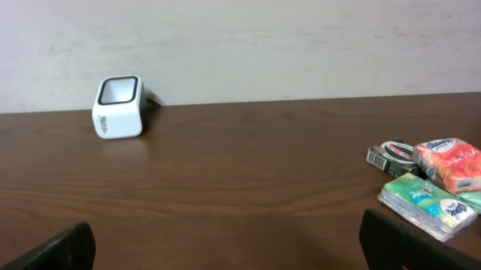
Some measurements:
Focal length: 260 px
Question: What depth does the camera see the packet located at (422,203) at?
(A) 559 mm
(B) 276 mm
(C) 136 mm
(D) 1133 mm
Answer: B

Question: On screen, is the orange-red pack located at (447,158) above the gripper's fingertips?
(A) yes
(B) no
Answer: A

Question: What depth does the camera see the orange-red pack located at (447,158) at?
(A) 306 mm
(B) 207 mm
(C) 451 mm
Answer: A

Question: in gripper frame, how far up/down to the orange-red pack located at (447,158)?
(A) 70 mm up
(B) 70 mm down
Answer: B

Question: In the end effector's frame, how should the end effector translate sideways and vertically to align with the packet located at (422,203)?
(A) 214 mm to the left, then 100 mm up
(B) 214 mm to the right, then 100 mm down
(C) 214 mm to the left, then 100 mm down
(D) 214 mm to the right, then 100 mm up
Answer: B

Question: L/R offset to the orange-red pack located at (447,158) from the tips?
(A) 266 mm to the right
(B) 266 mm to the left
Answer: A

